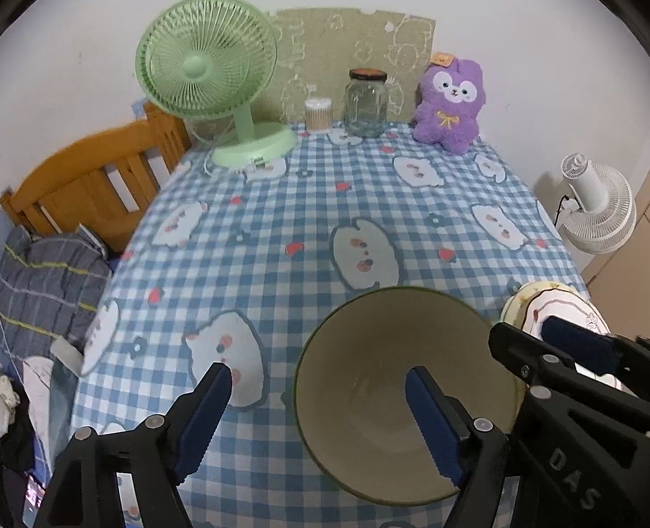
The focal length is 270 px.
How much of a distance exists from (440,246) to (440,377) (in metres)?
0.207

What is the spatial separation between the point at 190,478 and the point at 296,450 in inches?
4.11

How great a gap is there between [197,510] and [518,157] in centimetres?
96.3

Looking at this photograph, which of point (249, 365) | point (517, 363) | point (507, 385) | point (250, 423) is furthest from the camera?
point (249, 365)

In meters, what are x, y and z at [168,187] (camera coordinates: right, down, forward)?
(-0.285, -0.148, 0.433)

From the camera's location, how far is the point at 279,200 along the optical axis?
0.384 m

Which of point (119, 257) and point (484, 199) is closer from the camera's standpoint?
point (484, 199)

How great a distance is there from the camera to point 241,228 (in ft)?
1.154

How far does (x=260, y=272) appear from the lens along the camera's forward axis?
0.994 ft

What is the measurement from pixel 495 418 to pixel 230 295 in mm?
268

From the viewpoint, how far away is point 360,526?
14.0 centimetres

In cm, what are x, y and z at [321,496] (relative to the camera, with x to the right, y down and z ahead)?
(-0.1, 18.3, 15.9)

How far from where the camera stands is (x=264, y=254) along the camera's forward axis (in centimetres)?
32.0

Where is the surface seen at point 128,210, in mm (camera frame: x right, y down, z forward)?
(-624, -191, 700)

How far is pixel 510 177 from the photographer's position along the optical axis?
16.91 inches

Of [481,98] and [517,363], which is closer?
[517,363]

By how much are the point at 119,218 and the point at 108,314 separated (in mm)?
617

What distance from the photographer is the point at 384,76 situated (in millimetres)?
417

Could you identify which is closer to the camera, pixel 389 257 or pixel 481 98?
pixel 389 257

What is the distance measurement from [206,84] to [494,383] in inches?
17.70

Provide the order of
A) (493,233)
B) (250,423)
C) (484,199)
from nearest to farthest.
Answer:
(250,423) < (493,233) < (484,199)

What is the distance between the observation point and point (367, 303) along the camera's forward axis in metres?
0.165

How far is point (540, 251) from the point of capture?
1.053 feet
